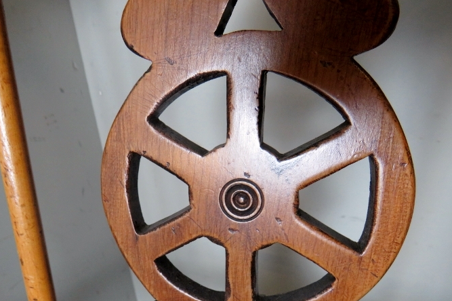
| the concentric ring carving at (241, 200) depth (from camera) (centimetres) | 21.4 |
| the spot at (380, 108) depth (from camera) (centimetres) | 19.4 |
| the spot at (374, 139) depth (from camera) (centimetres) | 19.7 |
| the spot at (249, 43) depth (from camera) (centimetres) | 20.1 |
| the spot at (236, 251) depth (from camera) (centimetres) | 22.1 |
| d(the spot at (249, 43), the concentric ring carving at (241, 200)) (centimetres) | 5.1 |
